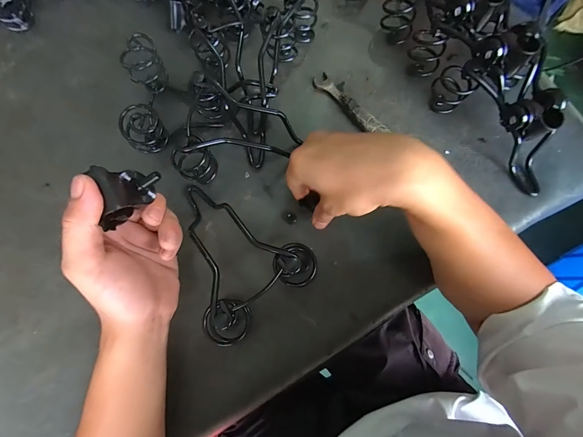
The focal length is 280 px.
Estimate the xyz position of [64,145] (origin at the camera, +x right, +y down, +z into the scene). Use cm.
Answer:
(-29.6, -9.5, 36.7)

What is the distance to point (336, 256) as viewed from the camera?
336 millimetres

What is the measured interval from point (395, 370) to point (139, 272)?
0.38 metres

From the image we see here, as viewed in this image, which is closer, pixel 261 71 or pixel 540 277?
pixel 540 277

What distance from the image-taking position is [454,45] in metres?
0.39

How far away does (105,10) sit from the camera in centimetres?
40.8

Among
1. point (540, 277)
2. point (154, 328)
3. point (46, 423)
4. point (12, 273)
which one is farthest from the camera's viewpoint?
point (12, 273)

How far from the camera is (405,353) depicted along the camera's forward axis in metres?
0.42

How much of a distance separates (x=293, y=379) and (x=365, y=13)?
0.50 meters

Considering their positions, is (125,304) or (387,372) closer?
(125,304)

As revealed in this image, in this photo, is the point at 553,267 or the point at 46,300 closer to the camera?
the point at 46,300

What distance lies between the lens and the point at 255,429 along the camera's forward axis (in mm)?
401

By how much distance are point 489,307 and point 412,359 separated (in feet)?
0.63

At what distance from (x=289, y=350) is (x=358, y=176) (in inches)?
8.57

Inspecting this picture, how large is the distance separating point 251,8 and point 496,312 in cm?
46.5

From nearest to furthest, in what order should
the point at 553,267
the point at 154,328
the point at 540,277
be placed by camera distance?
the point at 154,328 < the point at 540,277 < the point at 553,267

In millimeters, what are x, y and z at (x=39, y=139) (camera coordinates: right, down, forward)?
(-328, -102, 365)

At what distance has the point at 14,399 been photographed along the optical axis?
30.3cm

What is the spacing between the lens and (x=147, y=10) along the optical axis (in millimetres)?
410

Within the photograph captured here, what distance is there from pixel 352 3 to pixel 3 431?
67.7 centimetres

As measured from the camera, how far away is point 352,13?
409mm

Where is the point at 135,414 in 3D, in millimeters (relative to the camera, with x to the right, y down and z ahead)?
(-132, 165, 237)

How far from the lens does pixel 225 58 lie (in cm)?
37.1
